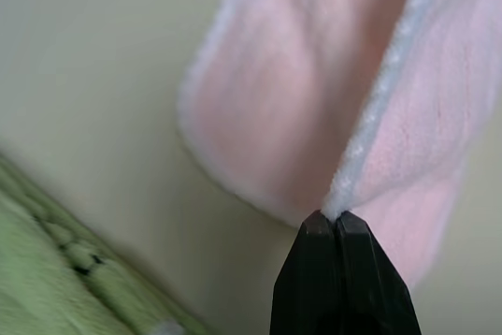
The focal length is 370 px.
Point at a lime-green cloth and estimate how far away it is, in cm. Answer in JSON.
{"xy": [88, 333], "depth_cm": 15.4}
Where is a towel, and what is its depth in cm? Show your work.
Pixel: (342, 84)
Opposite edges: (216, 18), (484, 123)
Size in pixels = sqrt((484 - 216)^2 + (123 - 18)^2) = 288 px
Real size: about 15.8 cm
Depth = focal length * real size / size in pixels = 370 * 15.8 / 288 = 20.3 cm
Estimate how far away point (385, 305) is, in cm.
7.6
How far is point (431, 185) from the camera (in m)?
0.174
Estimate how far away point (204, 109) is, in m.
0.205
